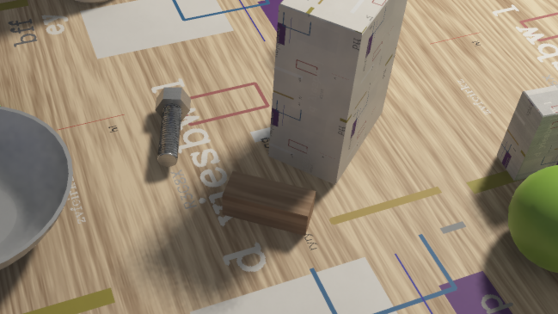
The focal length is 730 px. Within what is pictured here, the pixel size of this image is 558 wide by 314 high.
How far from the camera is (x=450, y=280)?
51.6 cm

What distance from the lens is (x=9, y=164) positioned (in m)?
0.550

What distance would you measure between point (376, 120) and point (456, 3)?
0.667 feet

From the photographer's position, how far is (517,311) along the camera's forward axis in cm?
50.2

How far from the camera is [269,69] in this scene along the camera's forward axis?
65.9 cm

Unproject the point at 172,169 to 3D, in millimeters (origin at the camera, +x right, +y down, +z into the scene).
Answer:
(-84, 9, 571)

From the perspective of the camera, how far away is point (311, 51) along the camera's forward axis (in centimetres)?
49.0

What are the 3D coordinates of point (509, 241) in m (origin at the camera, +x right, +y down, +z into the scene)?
(0.170, 0.062, 0.542)

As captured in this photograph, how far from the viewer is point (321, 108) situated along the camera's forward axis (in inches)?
20.54

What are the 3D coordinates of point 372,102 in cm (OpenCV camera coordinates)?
(7.4, -4.3, 57.5)

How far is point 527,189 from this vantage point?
1.654 feet

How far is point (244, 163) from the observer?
1.901 feet

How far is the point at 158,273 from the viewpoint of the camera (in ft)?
1.656
